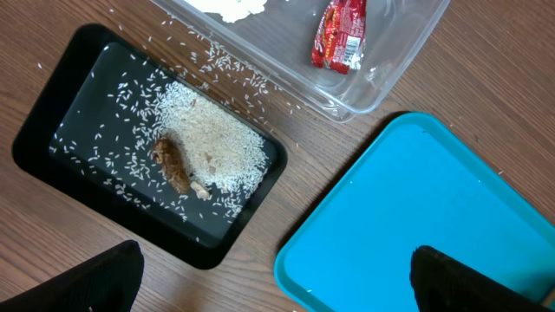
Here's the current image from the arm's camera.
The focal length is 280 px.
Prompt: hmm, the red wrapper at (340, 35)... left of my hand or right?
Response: Right, that's it.

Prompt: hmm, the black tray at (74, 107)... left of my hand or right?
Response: Left, that's it.

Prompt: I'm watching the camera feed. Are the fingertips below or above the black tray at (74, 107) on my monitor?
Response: In the image, the fingertips are below the black tray at (74, 107).

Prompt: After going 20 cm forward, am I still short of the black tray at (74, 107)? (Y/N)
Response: Y.

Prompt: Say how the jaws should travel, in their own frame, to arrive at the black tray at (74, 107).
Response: It's 25.0 cm to the left, 2.3 cm down and 26.0 cm forward in the gripper's frame.

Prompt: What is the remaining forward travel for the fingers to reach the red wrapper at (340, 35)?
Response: 27.9 cm ahead.

